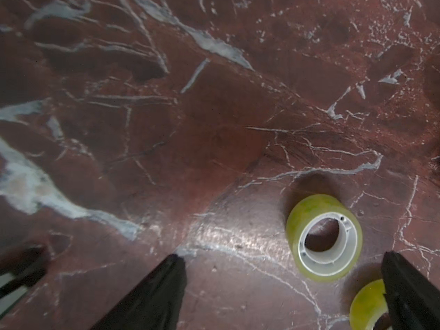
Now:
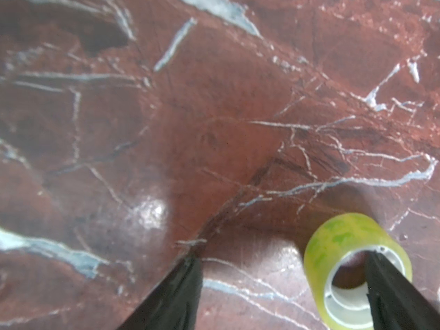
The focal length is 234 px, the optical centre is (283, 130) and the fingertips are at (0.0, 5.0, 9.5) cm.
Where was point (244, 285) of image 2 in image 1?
[241, 248]
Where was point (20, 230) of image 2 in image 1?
[85, 204]
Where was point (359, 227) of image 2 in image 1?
[324, 201]
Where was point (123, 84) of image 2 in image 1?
[160, 102]
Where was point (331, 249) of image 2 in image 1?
[303, 216]
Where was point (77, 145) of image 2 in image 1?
[127, 144]
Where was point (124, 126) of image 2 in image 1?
[159, 131]
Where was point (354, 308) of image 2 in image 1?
[324, 262]
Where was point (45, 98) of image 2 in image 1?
[108, 112]
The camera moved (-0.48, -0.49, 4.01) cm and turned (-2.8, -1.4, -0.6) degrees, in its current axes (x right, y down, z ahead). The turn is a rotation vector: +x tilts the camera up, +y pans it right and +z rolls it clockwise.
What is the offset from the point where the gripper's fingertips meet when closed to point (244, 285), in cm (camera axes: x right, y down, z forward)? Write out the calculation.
Match in image 1: (241, 248)
Lens distortion: small
With the camera's turn undone = (241, 248) rotated by (2.8, 1.4, 0.6) degrees = (247, 233)
Shift in y = 233 − 285 = -52 px
Pixels from centre = 233 − 130 = 103 px
Depth = (focal length × move down − pixels from centre × move ahead) ÷ shift = (234 × (-0.49) − 103 × 4.01) ÷ (-52) = (-114.66 − 413.03) ÷ (-52) = -527.69 ÷ (-52) = 10.1 cm
Right of the camera ≈ -1.7 cm
Down from the camera ≈ 6.2 cm
From the fingertips = (right, down, depth) − fingertips = (-1.7, 6.2, 10.1) − (0.0, 5.0, 9.5) = (-1.7, 1.2, 0.6) cm
Would closing now pinch that exact spot? maybe
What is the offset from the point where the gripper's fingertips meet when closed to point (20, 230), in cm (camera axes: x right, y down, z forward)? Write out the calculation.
Match in image 1: (85, 204)
Lens distortion: small
With the camera's turn undone = (85, 204) rotated by (2.8, 1.4, 0.6) degrees = (97, 188)
Shift in x = 97 − 20 = 77 px
Pixels from centre = 97 − 283 = -186 px
Depth = (focal length × move right − pixels from centre × move ahead) ÷ shift = (234 × (-0.48) − (-186) × 4.01) ÷ 77 = (-112.32 − (-745.86)) ÷ 77 = 633.54 ÷ 77 = 8.2 cm
Right of the camera ≈ -9.3 cm
Down from the camera ≈ 3.3 cm
From the fingertips = (right, down, depth) − fingertips = (-9.3, 3.3, 8.2) − (0.0, 5.0, 9.5) = (-9.3, -1.7, -1.3) cm
Would closing now pinch that exact spot? no
